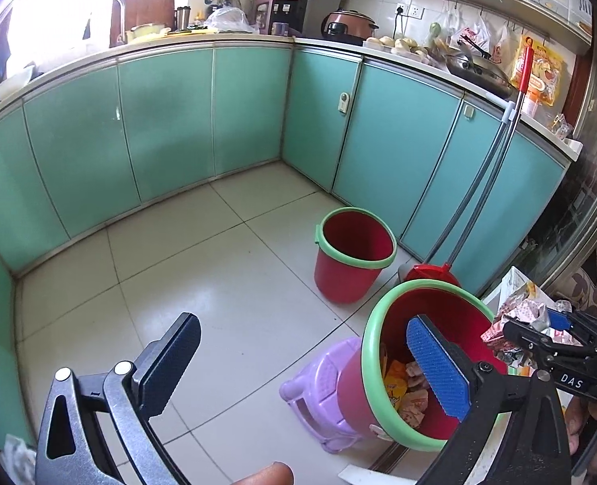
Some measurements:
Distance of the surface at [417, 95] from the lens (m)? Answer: The distance between the lens and the surface at [417, 95] is 0.69 m.
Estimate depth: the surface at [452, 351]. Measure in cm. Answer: The z-distance from the camera to the surface at [452, 351] is 8 cm.
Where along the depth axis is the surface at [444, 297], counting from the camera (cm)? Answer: The estimated depth of the surface at [444, 297] from the camera is 34 cm.
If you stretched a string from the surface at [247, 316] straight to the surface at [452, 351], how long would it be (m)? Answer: The straight-line distance between the surface at [247, 316] and the surface at [452, 351] is 0.75 m.
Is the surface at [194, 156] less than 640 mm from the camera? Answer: No
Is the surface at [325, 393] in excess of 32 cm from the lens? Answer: Yes
